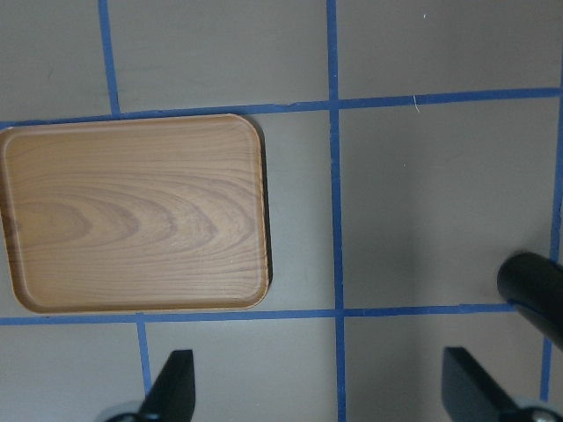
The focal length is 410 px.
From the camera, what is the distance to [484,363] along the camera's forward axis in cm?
48.5

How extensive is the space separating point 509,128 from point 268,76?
0.265 m

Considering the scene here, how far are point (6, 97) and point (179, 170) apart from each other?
0.213 metres

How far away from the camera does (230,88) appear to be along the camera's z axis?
444mm

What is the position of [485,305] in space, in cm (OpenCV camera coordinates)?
(23.2, 11.1, 47.3)

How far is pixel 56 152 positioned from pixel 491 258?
1.676 feet

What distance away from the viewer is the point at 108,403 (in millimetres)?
522

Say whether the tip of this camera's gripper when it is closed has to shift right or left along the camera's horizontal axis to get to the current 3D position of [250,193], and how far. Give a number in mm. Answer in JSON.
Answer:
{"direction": "left", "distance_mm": 52}

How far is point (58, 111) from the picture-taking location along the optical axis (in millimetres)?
458

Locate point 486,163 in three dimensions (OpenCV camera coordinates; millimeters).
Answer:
(219, -51, 444)

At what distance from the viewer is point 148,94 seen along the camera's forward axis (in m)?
0.450

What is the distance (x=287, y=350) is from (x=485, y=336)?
0.235m

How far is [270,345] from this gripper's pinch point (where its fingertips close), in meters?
0.352

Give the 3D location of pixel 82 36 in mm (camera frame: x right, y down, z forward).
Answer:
(-222, -190, 442)

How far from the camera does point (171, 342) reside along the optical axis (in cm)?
50.1

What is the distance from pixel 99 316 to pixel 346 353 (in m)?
0.305

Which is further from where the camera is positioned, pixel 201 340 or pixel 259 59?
pixel 201 340

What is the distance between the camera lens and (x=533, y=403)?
0.490 meters

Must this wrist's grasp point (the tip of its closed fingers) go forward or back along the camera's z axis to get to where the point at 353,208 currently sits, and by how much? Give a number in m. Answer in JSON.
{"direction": "forward", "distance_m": 0.300}

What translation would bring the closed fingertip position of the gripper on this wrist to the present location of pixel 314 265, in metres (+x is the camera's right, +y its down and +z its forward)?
(0.022, 0.007, 0.314)

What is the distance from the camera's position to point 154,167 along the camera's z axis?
0.463m

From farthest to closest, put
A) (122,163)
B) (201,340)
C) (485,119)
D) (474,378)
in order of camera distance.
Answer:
(201,340)
(122,163)
(485,119)
(474,378)

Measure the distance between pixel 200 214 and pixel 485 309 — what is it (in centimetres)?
34.9

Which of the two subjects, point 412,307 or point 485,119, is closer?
point 485,119

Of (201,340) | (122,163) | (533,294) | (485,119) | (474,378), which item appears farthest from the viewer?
(201,340)

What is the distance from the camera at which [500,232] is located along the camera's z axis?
0.457 m

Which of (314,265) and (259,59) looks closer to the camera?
(259,59)
